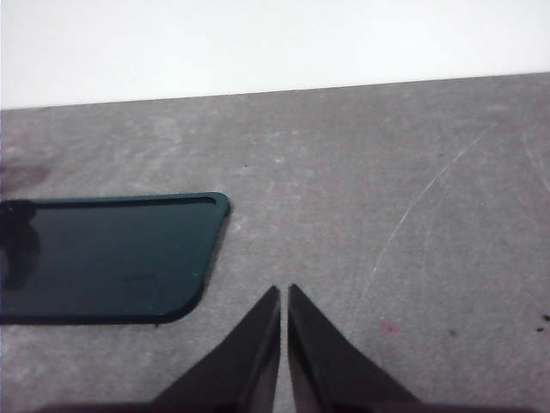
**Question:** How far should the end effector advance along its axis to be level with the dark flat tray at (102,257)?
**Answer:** 7.6 inches

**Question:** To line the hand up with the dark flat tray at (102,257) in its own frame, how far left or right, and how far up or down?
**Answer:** left by 6.1 inches, down by 3.6 inches

